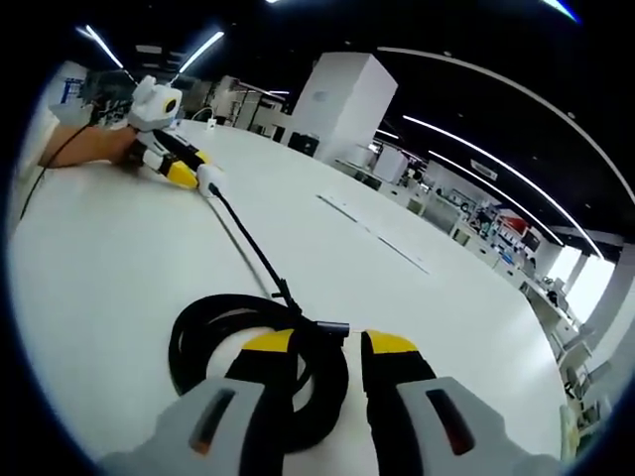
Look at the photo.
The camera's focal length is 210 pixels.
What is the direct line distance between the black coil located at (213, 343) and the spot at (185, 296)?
I'd say 4.4 cm.
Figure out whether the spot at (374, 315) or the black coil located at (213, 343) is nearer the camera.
It's the black coil located at (213, 343).
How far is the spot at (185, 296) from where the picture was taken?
The spot at (185, 296) sits about 11.7 cm away.
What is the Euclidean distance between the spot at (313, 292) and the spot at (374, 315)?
That's roughly 6.1 cm.
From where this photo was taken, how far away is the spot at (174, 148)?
The camera is 23.3 cm from the spot at (174, 148).
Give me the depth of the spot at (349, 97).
244.6 cm or so.
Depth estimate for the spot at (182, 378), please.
6.9 cm.
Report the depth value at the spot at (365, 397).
Estimated at 10.4 cm.
